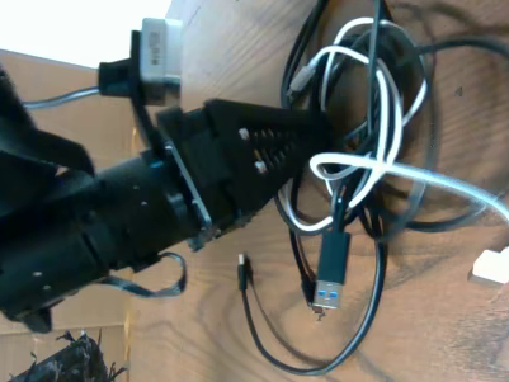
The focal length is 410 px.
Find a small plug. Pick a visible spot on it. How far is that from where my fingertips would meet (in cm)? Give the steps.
Where the fingertips would meet: at (297, 362), depth ≈ 9.5 cm
Small plug: at (498, 265), depth ≈ 16.8 cm
Ahead = object depth − fingertip depth = 16.8 − 9.5 = 7.3 cm
Right of the fingertips ≈ 8.2 cm
Down from the fingertips ≈ -1.2 cm
Straight-line distance = √(ahead² + right² + down²) = √(7.3² + 8.2² + (-1.2)²) = 11.0 cm
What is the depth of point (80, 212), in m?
0.20
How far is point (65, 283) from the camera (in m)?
0.20
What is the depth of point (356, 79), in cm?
26.1
